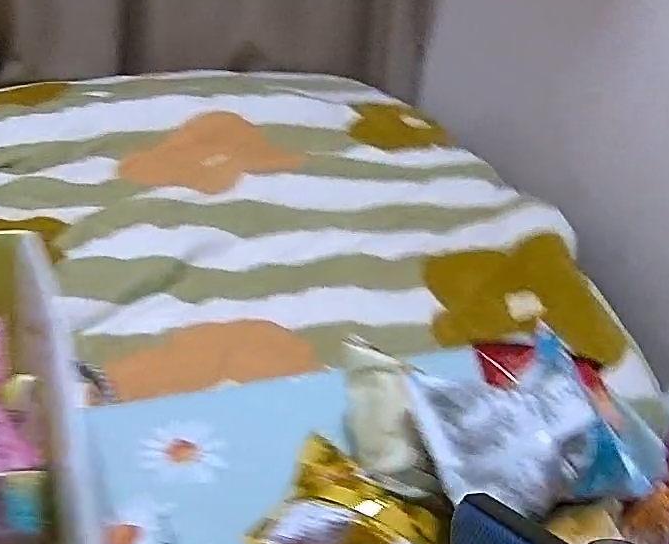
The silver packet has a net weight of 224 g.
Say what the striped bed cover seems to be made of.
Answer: Woven fabric
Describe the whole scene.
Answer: A bed with a patterned cover stands against a plain wall, with a curtain behind it. Several shiny packets are piled at the lower right, and a light-blue surface with daisies lies in front. The edge of an open container holding colourful items shows at the left.
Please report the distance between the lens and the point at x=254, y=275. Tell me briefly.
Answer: About 33.3 inches.
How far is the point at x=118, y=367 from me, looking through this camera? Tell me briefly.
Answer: The depth is 27.9 inches.
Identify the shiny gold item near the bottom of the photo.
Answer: It looks like a shiny gold packet or wrapper.
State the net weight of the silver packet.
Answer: The silver packet has a net weight of 224 g.
